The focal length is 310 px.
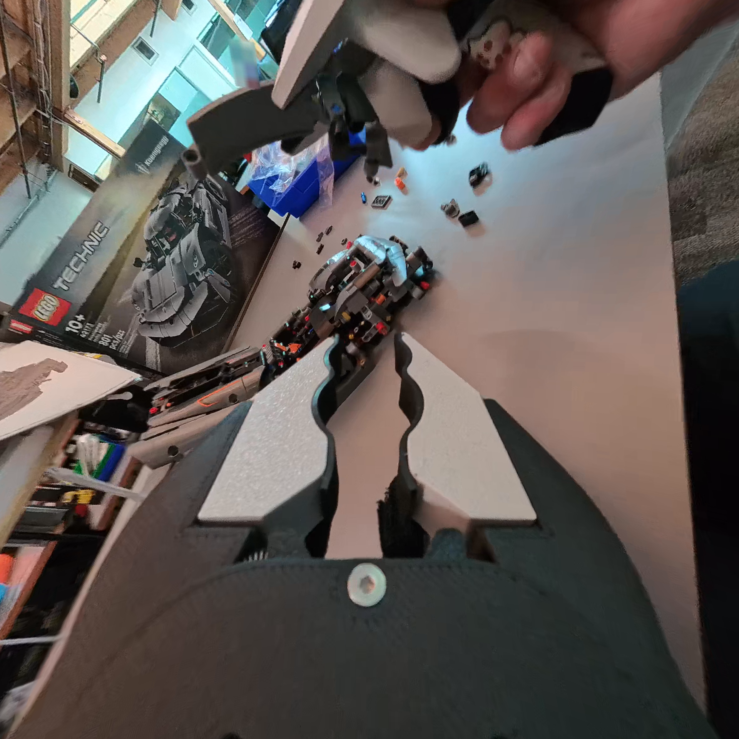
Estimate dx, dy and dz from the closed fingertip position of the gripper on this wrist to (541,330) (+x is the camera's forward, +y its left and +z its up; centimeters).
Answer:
(3.2, -10.1, 0.8)

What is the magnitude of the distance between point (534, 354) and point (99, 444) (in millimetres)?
2108

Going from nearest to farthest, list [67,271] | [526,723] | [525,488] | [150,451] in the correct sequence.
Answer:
[526,723]
[525,488]
[150,451]
[67,271]

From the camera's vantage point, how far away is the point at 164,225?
532 mm

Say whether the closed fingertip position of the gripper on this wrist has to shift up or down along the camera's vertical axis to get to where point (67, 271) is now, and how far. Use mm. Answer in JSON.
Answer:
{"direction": "up", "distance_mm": 127}

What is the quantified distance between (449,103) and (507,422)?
18.4cm

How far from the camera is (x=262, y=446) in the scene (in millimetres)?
78

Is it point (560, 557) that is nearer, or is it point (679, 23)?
point (560, 557)

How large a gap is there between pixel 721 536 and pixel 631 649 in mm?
121

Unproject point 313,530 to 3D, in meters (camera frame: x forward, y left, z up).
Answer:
(0.218, 0.039, -0.114)

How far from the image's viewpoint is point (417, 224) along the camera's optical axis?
0.320 metres

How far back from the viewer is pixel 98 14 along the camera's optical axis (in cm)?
484.6

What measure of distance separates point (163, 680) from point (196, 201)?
0.693 m

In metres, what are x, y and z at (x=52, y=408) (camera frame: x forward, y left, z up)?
(0.324, 0.331, -0.041)

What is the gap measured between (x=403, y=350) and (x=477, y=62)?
0.543 feet

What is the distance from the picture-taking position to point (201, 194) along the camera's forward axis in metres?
0.572

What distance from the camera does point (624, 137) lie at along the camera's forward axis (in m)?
0.200

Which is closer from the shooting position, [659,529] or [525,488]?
[525,488]

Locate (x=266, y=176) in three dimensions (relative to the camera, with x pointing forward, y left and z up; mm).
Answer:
(581, 193, 362)

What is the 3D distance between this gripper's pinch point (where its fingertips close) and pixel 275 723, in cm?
12.9

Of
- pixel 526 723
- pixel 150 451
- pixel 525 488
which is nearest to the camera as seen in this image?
pixel 526 723

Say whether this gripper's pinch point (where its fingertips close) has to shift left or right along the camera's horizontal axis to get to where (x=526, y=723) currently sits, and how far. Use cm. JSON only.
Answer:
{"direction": "right", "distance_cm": 1.9}

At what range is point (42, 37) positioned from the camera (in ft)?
13.362

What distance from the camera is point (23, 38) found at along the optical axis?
4159mm

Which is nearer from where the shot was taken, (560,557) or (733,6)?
(560,557)

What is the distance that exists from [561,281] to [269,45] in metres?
2.401

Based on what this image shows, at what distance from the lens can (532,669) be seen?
4.1cm
